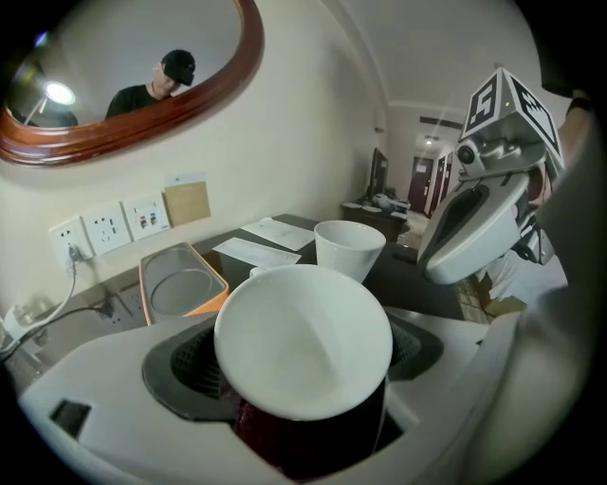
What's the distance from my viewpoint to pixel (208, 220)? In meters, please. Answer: 0.341 meters
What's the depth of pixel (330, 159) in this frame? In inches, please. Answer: 30.4 inches
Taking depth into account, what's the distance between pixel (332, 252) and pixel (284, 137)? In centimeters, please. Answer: 51.6 centimeters
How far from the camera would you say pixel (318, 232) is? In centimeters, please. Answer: 17.1 centimeters
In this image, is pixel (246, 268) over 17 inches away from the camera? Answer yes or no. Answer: no
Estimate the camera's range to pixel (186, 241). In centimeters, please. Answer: 30.4 centimeters
